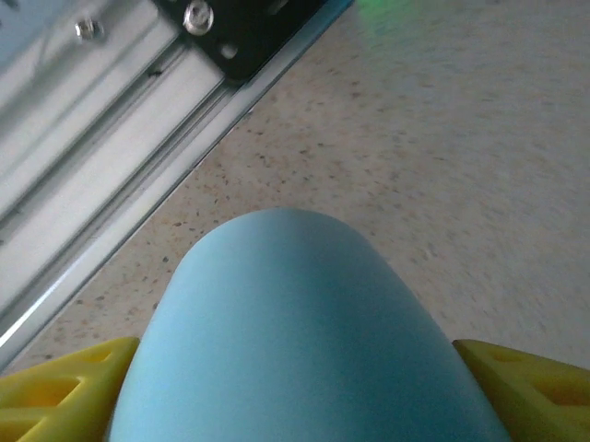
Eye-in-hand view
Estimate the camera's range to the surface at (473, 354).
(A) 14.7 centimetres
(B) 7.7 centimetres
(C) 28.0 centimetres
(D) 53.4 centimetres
(B)

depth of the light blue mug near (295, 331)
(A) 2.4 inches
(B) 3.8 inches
(A)

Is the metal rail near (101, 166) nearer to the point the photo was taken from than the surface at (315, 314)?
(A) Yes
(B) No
(B)

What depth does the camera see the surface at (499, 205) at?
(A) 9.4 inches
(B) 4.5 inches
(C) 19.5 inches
(A)

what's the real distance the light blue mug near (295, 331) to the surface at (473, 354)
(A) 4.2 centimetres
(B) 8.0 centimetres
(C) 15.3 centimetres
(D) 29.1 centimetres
(A)

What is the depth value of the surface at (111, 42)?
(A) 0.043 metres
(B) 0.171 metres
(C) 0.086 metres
(B)

